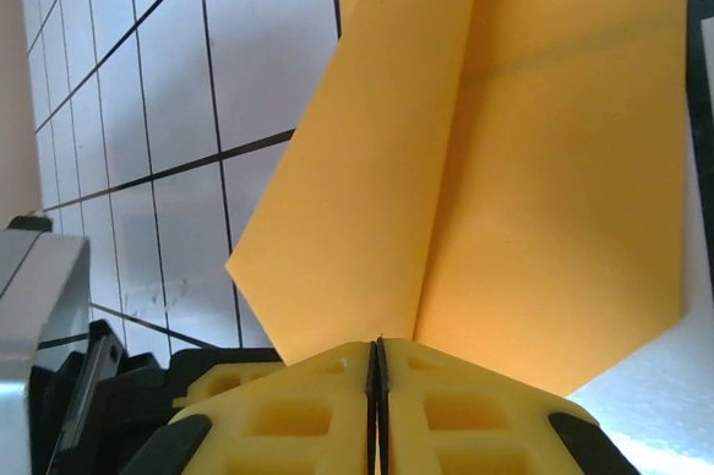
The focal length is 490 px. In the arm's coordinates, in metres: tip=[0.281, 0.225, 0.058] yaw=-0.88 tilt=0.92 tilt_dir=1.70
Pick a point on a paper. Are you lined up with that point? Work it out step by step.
Paper: at (527, 157)
Spot straight below the gripper: (513, 313)
Gap right in the image: about 0.005 m
Gap up in the image: about 0.040 m
Image right, in the arm's axes = (cos(yaw), sin(yaw)) = (cos(-0.88), sin(-0.88)) = (0.637, -0.771)
Image up, in the arm's axes = (-sin(yaw), cos(yaw)) = (0.771, 0.637)
Move = gap right * image right + gap up * image up = 0.005 * (0.637, -0.771) + 0.040 * (0.771, 0.637) = (0.034, 0.022) m
New position = tip + move = (0.281, 0.225) + (0.034, 0.022) = (0.315, 0.247) m
Length of the move = sqrt(0.034^2 + 0.022^2) = 0.040 m
Lined up (within 0.02 m)? 0.040 >= 0.02, so no
